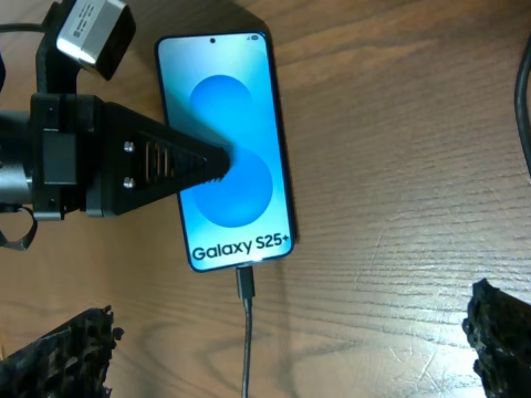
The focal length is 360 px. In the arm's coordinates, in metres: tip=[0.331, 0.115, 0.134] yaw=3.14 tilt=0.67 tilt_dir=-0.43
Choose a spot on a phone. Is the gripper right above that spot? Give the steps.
Phone: at (217, 79)
Spot straight below the gripper: (420, 223)
Gap right in the image ≈ -0.128 m
Gap up in the image ≈ 0.089 m
Image right, in the arm's axes = (cos(yaw), sin(yaw)) = (cos(3.14), sin(3.14)) = (-1.000, 0.002)
Image up, in the arm's axes = (-sin(yaw), cos(yaw)) = (-0.002, -1.000)
Move = gap right × image right + gap up × image up = -0.128 × (-1.000, 0.002) + 0.089 × (-0.002, -1.000) = (0.128, -0.089) m
Target = tip + move = (0.331, 0.115) + (0.128, -0.089) = (0.459, 0.026) m
Distance to move = √(0.128² + (-0.089)²) = 0.156 m
Lined up (within 0.02 m)? 0.156 ≥ 0.02, so no
